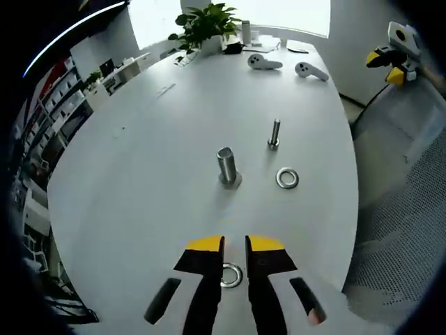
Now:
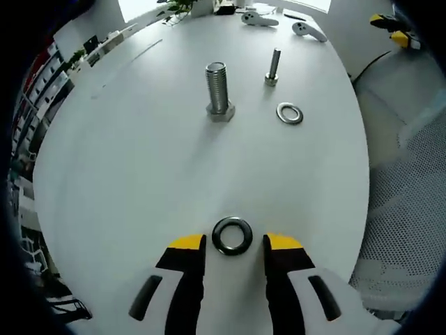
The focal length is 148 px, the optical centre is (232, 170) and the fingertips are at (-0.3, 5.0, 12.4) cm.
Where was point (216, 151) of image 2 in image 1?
[225, 216]
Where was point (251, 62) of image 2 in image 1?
[256, 116]
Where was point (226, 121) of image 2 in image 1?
[235, 188]
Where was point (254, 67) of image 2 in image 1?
[259, 123]
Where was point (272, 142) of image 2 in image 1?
[271, 206]
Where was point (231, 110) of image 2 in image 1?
[238, 180]
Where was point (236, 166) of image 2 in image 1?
[240, 227]
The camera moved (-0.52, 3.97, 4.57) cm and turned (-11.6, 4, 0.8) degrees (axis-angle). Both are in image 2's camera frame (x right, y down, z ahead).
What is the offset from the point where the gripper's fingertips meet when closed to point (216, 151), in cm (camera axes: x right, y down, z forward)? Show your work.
Same point in image 1: (225, 216)
Lens distortion: small
Corrected for the turn = (225, 216) rotated by (11.6, -4, -0.8) degrees = (215, 185)
Parallax in y = 185 − 151 = 34 px
Pixels from centre = 185 − 170 = 15 px
Depth = (focal length × move down − pixels from centre × move ahead) ÷ parallax = (148 × 3.97 − 15 × 4.57) ÷ 34 = (587.56 − 68.55) ÷ 34 = 519.01 ÷ 34 = 15.3 cm
Right of the camera = (x − centre x) × depth ÷ focal length = (216 − 232) × 15.3 ÷ 148 = -1.7 cm
Down from the camera = (y − centre y) × depth ÷ focal length = (151 − 170) × 15.3 ÷ 148 = -2.0 cm
From the fingertips = (right, down, depth) − fingertips = (-1.7, -2.0, 15.3) − (-0.3, 5.0, 12.4) = (-1.4, -7.0, 2.9) cm
Between the fingers? no
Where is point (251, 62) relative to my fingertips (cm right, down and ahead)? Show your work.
Same point in image 1: (256, 116)
Lens distortion: too large to triangulate
Estimated depth ≈ 21.4 cm
Right of the camera ≈ 3.4 cm
Down from the camera ≈ -19.4 cm
From the fingertips = (right, down, depth) − fingertips = (3.4, -19.4, 21.4) − (-0.3, 5.0, 12.4) = (3.7, -24.4, 9.0) cm
Between the fingers? no
